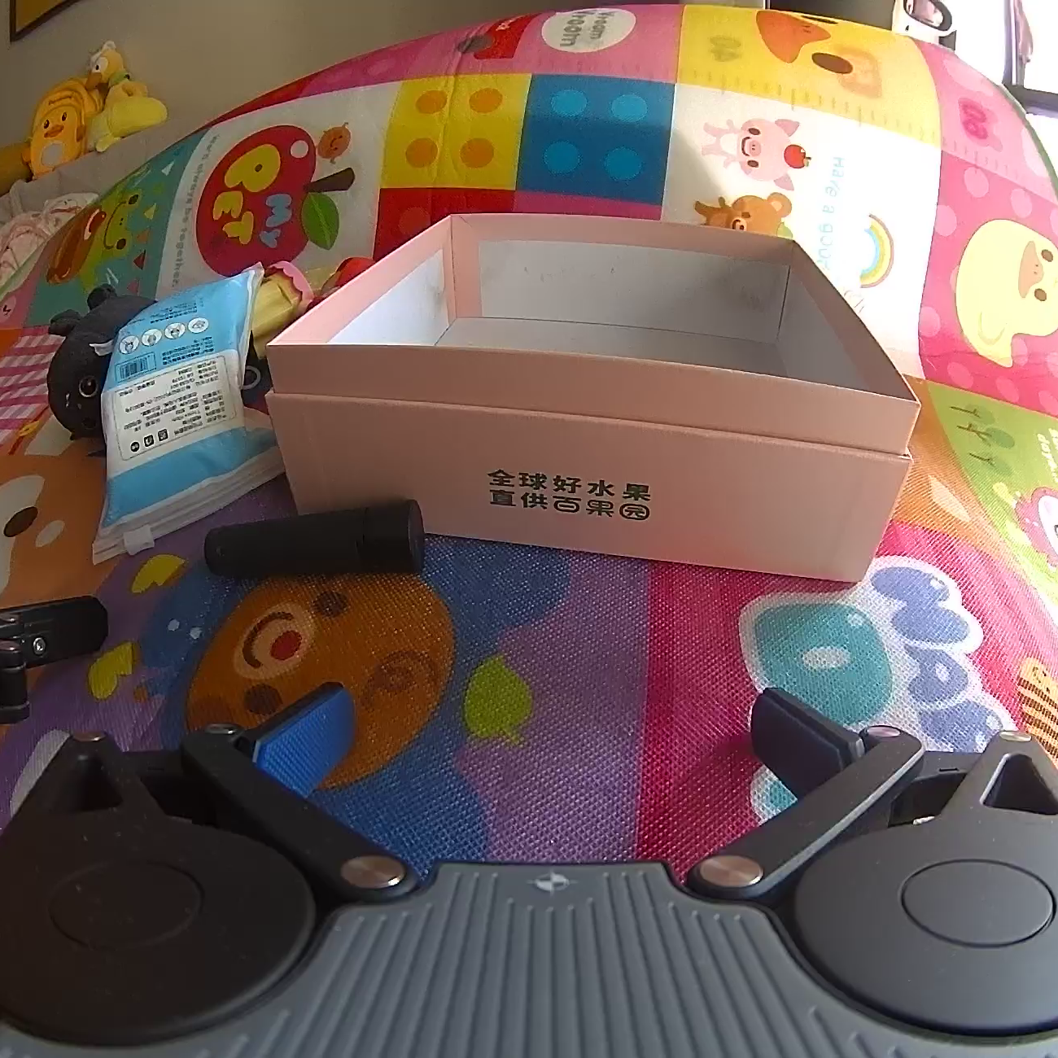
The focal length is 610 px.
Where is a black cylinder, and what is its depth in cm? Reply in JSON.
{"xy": [316, 542], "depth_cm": 18.0}
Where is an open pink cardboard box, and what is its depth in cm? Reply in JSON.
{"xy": [593, 456], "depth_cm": 17.0}
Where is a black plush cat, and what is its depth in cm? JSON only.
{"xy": [85, 367], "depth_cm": 21.4}
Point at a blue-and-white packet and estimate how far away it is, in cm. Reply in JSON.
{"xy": [174, 416], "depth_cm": 19.5}
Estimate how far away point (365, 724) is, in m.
0.150
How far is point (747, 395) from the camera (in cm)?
15.2
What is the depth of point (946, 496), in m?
0.242
